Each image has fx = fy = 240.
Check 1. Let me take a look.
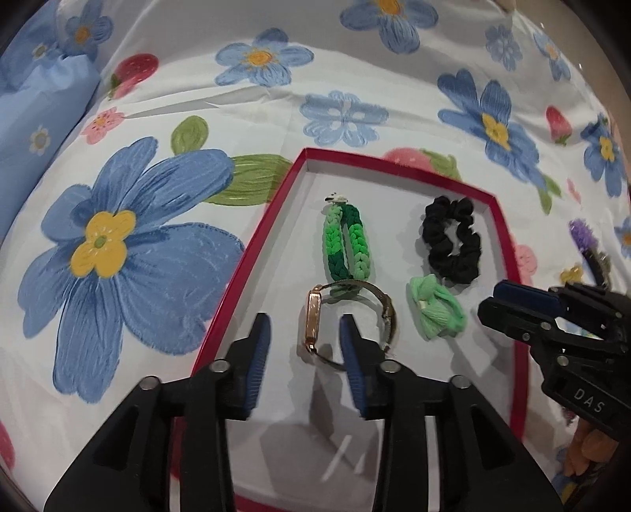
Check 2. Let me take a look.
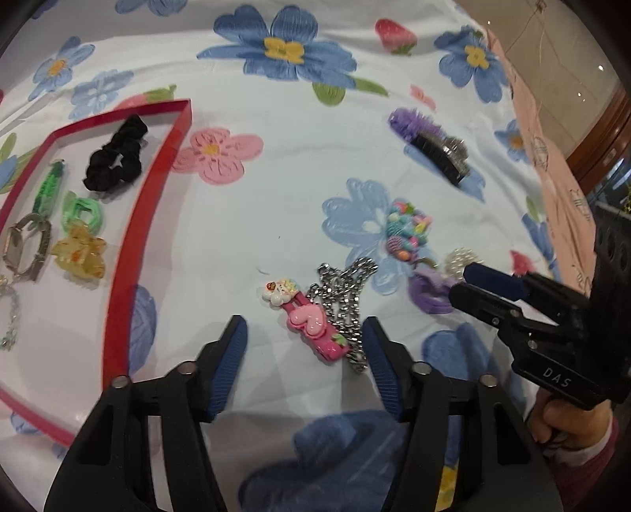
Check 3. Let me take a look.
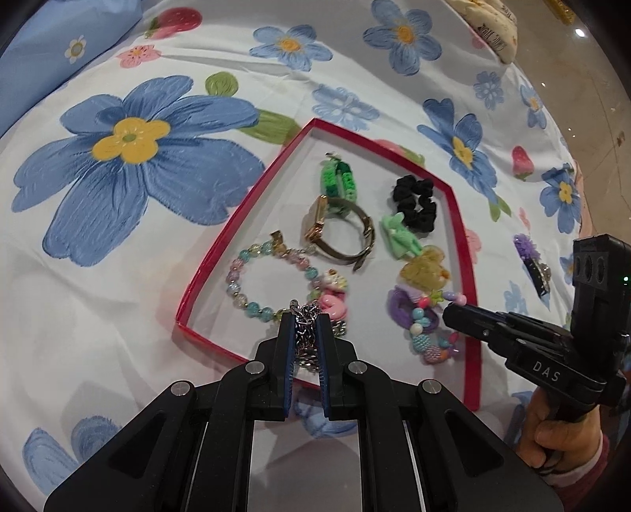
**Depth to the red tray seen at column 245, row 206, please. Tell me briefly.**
Depth: 16.7 centimetres.

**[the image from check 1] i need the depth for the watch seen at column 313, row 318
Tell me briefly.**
Looks like 13.8 centimetres.

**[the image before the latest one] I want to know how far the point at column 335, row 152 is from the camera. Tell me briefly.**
22.2 centimetres, roughly.

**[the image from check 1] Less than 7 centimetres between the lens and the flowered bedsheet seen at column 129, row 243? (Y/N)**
N.

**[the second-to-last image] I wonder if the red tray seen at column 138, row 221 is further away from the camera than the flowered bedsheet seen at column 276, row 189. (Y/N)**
N.

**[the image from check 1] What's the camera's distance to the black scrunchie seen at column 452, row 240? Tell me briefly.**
Somewhere near 18.3 centimetres.

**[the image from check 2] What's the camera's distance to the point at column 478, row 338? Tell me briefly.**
It's about 15.2 centimetres away.

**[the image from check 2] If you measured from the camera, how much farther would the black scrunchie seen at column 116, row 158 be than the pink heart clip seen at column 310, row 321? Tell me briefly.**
By about 2.2 centimetres.

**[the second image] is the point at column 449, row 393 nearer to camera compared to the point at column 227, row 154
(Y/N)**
Y.

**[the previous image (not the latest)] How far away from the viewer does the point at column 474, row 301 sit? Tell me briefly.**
12.7 centimetres, roughly.

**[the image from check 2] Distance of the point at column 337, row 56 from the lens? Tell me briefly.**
Its depth is about 34.6 centimetres.

